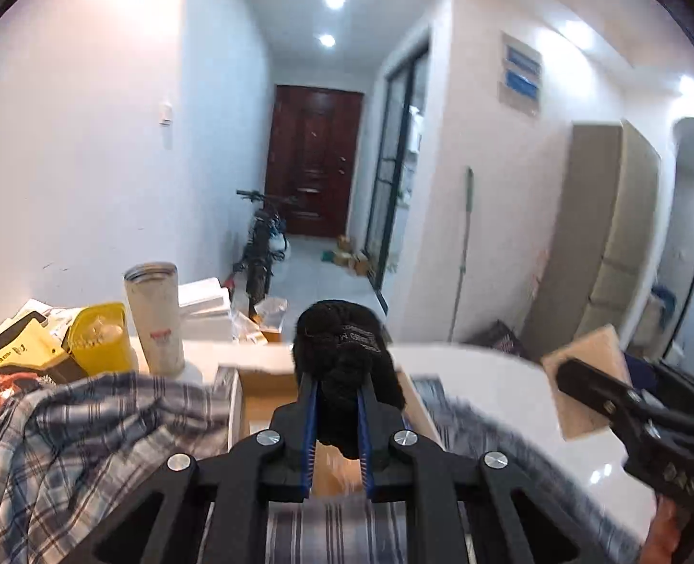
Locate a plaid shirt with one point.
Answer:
(72, 437)

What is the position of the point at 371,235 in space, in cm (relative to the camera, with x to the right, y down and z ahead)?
(26.3, -49.2, 307.3)

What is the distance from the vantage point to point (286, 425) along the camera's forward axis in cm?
8.1

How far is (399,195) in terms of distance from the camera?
2449 mm

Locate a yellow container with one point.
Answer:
[99,336]

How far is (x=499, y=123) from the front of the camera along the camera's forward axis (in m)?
1.301

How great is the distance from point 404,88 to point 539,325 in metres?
2.210

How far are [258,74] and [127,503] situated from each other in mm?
3235

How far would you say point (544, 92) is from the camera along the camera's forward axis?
3.993ft

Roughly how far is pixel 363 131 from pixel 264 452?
403.8 cm

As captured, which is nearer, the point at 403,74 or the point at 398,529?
the point at 398,529

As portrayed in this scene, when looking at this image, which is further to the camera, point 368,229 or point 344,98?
point 344,98

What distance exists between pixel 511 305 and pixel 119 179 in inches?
84.82

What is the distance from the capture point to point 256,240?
7.827 ft

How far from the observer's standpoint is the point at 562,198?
1.484 m

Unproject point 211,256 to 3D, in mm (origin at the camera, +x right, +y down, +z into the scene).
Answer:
(-955, -191, 1935)

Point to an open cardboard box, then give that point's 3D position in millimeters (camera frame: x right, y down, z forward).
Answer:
(264, 389), at (-114, 148, 378)

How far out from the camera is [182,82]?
3.184ft

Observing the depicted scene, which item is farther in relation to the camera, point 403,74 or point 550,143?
point 403,74

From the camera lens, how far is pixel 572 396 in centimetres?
10.7

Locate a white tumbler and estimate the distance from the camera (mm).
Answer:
[156,317], 341 mm
